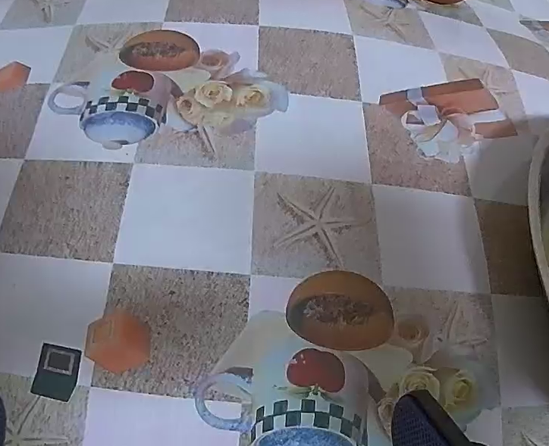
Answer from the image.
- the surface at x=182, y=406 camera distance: 18.5 centimetres
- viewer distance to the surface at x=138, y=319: 20.2 centimetres
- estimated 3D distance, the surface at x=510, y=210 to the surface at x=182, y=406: 22.1 centimetres
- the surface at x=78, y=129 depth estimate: 25.3 centimetres
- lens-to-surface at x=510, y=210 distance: 26.5 centimetres
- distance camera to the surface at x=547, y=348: 22.3 centimetres
